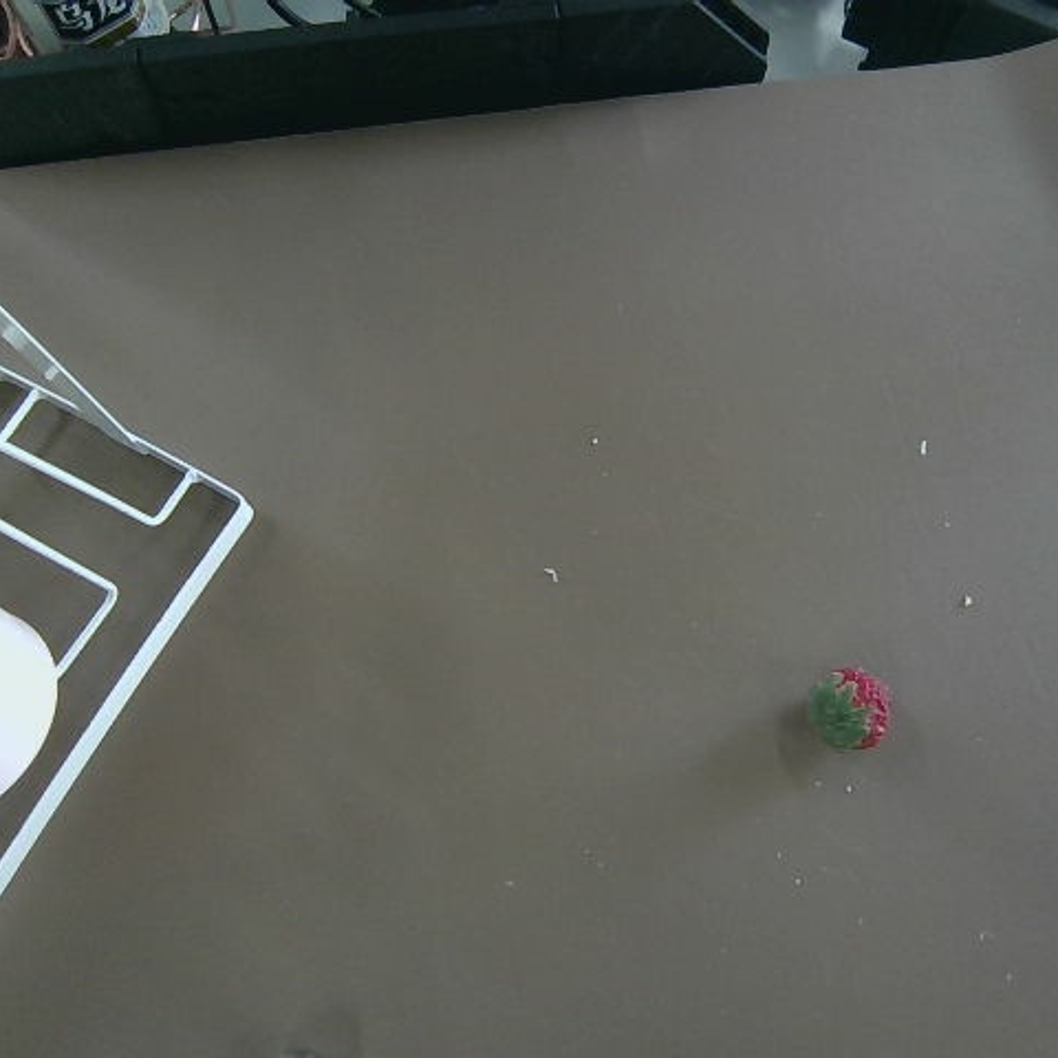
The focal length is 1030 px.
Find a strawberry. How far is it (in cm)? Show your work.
Location: (849, 706)
Endpoints: (849, 668), (849, 748)
Size in the image = 748 - 668 = 80 px
Actual size ~ 3.0 cm
Distance from the camera = focal length * actual size / size in the image = 1030 * 3.0 / 80 = 38.6 cm
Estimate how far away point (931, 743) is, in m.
0.42
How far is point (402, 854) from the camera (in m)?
0.40
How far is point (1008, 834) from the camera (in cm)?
41.1
